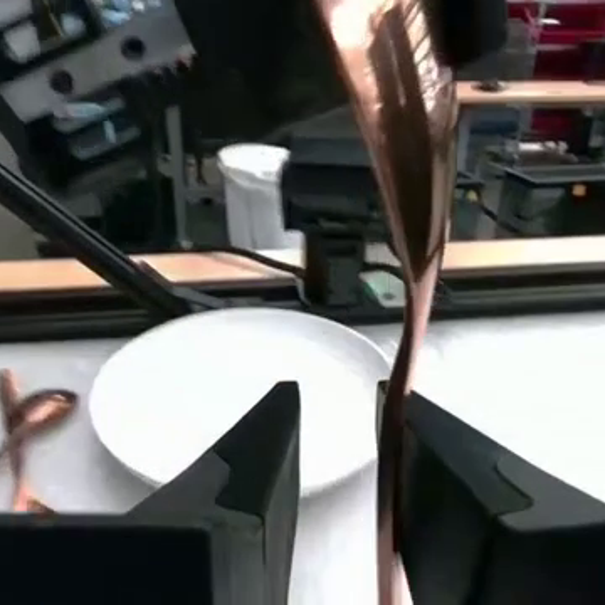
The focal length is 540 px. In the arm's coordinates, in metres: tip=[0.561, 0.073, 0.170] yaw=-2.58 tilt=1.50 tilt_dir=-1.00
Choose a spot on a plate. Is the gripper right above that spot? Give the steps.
Plate: at (190, 375)
Going straight down, the gripper lands: below the image
Gap right in the image ≈ -0.088 m
Gap up in the image ≈ 0.238 m
Image right, in the arm's axes = (cos(yaw), sin(yaw)) = (cos(-2.58), sin(-2.58)) = (-0.846, -0.533)
Image up, in the arm's axes = (-sin(yaw), cos(yaw)) = (0.533, -0.846)
Move = gap right * image right + gap up * image up = -0.088 * (-0.846, -0.533) + 0.238 * (0.533, -0.846) = (0.201, -0.154) m
Target = tip + move = (0.561, 0.073) + (0.201, -0.154) = (0.762, -0.081) m
Distance to move = sqrt(0.201^2 + (-0.154)^2) = 0.253 m
Lined up (within 0.02 m)? 0.253 >= 0.02, so no
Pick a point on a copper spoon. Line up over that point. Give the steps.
Copper spoon: at (49, 404)
Going straight down, the gripper lands: below the image
Gap right in the image ≈ -0.177 m
Gap up in the image ≈ 0.208 m
Image right, in the arm's axes = (cos(yaw), sin(yaw)) = (cos(-2.58), sin(-2.58)) = (-0.846, -0.533)
Image up, in the arm's axes = (-sin(yaw), cos(yaw)) = (0.533, -0.846)
Move = gap right * image right + gap up * image up = -0.177 * (-0.846, -0.533) + 0.208 * (0.533, -0.846) = (0.261, -0.082) m
Target = tip + move = (0.561, 0.073) + (0.261, -0.082) = (0.822, -0.009) m
Distance to move = sqrt(0.261^2 + (-0.082)^2) = 0.274 m
Already lined up (within 0.02 m)? 0.274 >= 0.02, so no
